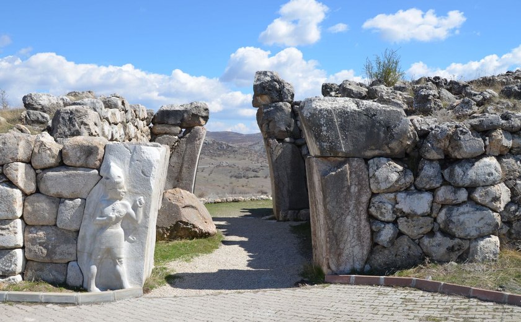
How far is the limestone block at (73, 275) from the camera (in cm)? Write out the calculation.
Edge pixels: (76, 261), (73, 287)
True size ≈ 35.2 cm
Size in the image = √((76 - 73)² + (287 - 261)²) = 26 px
Focal length ≈ 470 px
Distance = focal length · true size / size in the image = 470 · 35.2 / 26 = 636.3 cm
